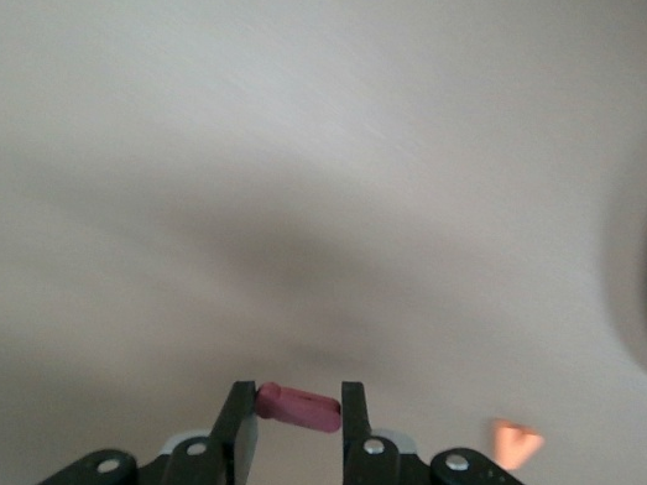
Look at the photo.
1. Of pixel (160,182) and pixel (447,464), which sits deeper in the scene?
Pixel (160,182).
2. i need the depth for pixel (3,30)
20.7 cm.
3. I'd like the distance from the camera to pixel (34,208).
22.3 cm.
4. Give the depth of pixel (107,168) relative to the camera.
22.2 cm.
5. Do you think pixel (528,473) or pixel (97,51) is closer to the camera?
Pixel (97,51).
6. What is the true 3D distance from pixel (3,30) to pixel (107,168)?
7.3 cm.
